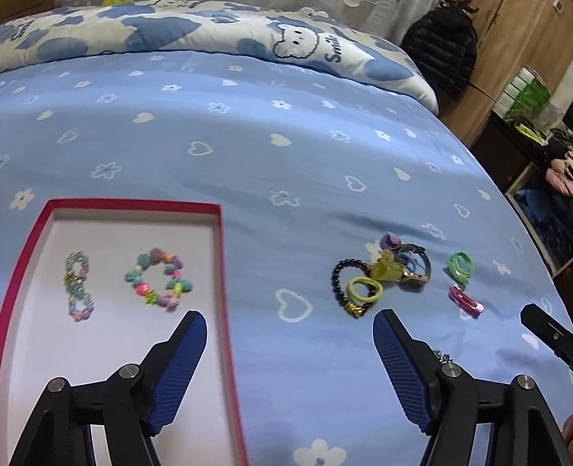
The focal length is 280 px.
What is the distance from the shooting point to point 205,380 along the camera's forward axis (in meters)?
0.192

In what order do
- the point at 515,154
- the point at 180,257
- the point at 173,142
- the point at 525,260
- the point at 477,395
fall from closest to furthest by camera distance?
1. the point at 477,395
2. the point at 180,257
3. the point at 173,142
4. the point at 525,260
5. the point at 515,154

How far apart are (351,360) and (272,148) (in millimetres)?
335

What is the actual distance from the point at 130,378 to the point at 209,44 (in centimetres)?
93.5

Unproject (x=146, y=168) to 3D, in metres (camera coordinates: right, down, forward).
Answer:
(-0.189, -0.089, 0.339)

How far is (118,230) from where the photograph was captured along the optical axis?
0.264m

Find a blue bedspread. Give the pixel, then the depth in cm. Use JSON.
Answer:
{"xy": [240, 166], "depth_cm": 38.7}

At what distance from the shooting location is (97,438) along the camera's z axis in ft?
0.424

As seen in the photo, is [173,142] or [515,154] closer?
[173,142]

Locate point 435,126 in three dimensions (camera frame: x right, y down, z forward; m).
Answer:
(0.486, -0.354, 0.781)

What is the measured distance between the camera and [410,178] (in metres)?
0.509

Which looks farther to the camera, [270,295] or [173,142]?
[173,142]

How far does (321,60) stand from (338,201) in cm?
70.6

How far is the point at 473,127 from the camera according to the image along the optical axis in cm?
158.7

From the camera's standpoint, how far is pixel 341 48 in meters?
0.832

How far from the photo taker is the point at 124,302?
0.710 ft

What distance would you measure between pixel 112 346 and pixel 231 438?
0.121 meters

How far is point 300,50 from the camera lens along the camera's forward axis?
803 mm

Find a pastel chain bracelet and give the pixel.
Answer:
(77, 287)
